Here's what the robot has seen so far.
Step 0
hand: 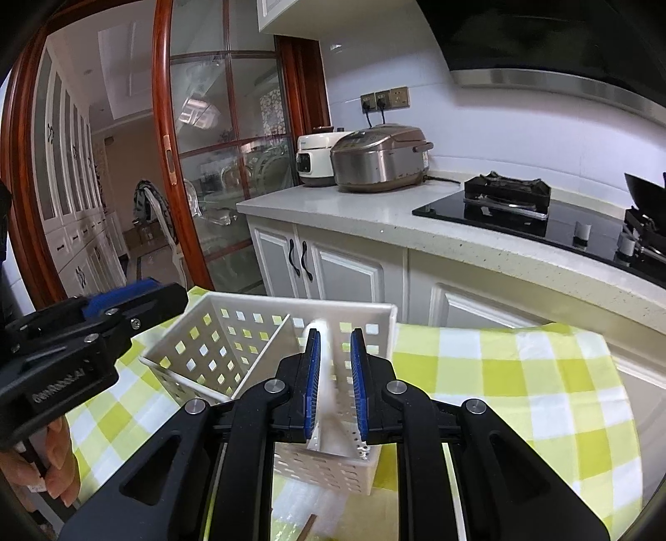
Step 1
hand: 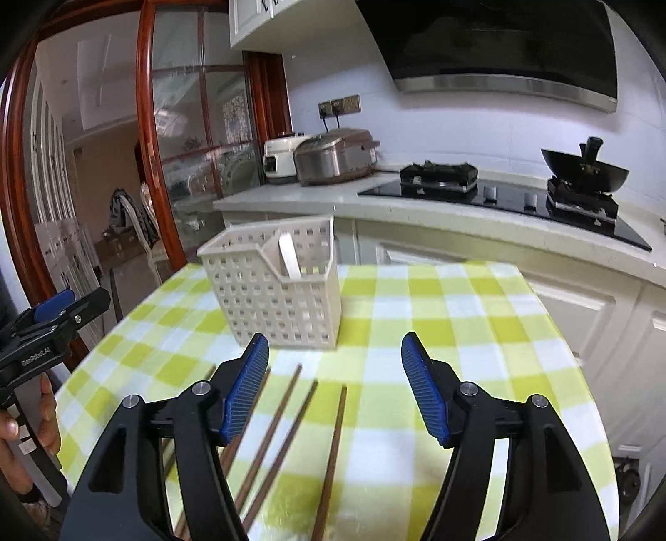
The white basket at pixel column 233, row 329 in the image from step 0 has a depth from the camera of 20 cm.
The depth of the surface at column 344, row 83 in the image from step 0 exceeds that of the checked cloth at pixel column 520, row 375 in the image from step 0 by 79 cm.
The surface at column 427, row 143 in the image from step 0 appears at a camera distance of 77 cm.
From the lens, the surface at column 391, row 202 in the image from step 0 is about 62 cm away.
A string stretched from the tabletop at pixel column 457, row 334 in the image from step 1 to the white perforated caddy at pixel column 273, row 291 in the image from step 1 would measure 24 cm.
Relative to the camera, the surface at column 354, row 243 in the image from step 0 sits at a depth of 59 cm.
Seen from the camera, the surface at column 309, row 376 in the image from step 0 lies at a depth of 9 cm.
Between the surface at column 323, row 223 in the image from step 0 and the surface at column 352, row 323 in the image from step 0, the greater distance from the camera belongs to the surface at column 323, row 223 in the image from step 0.
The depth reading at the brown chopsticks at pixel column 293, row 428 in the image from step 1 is 22 cm.
